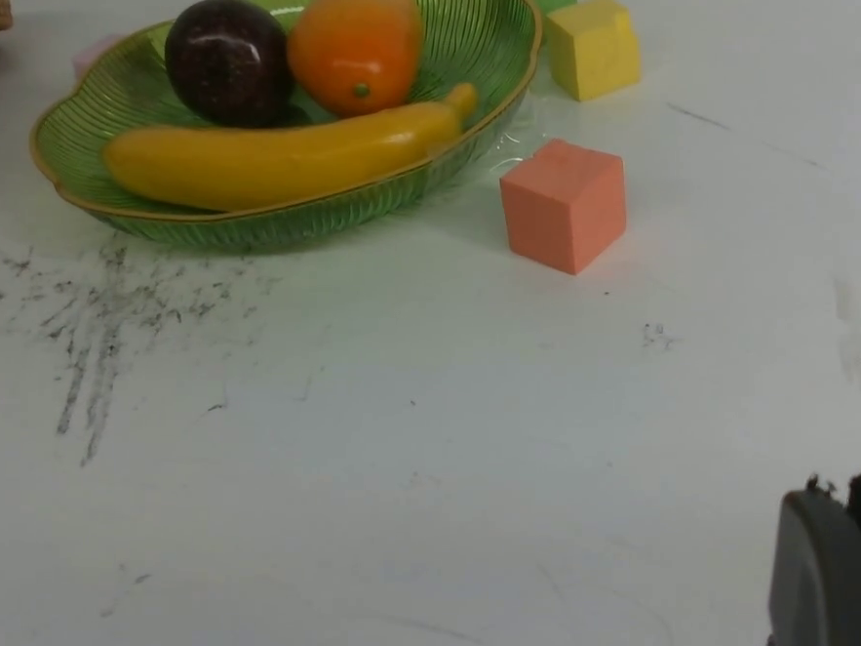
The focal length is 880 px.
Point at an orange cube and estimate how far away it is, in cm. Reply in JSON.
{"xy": [564, 205], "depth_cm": 32.8}
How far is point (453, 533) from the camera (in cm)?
27.0
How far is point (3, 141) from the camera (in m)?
0.523
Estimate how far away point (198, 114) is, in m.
0.449
